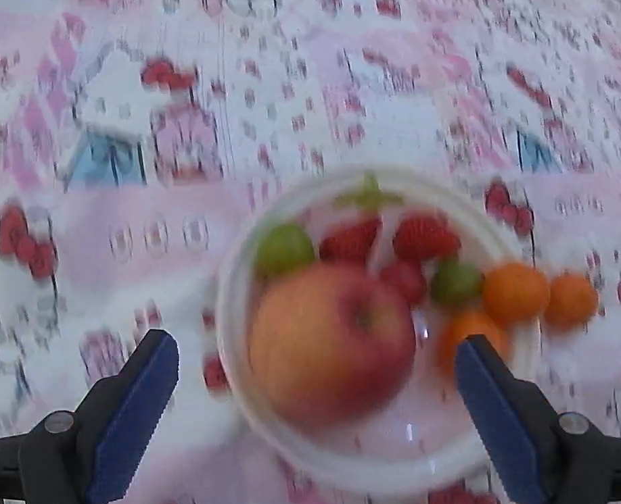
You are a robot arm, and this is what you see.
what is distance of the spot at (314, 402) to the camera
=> 0.173 metres
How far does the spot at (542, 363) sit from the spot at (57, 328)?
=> 0.305 metres
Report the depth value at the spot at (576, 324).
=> 0.251 metres
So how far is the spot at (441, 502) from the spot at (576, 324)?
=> 0.154 metres
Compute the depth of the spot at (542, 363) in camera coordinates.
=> 0.247 metres
